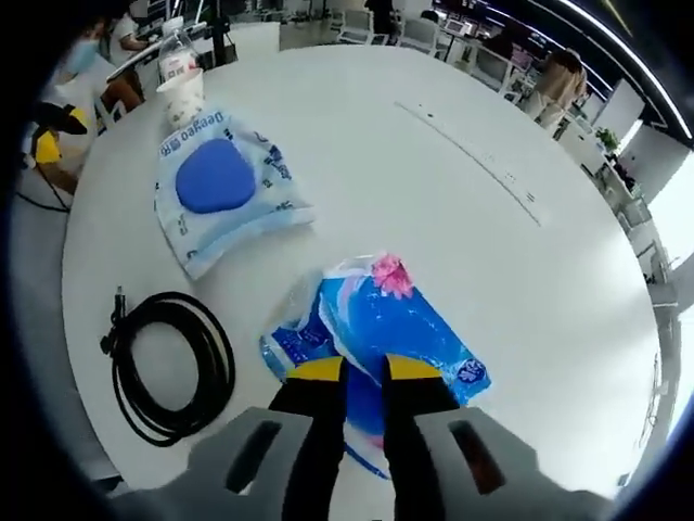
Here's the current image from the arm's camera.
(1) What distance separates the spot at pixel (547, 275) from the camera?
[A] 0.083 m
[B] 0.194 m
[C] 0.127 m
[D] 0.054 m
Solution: [B] 0.194 m
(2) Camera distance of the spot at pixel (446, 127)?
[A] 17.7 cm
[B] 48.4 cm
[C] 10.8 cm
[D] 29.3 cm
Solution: [D] 29.3 cm
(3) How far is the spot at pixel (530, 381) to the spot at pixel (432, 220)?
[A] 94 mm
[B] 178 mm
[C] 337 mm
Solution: [B] 178 mm
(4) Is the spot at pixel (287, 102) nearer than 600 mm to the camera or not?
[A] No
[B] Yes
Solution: [B] Yes
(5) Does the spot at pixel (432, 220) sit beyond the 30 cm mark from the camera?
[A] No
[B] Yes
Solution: [A] No
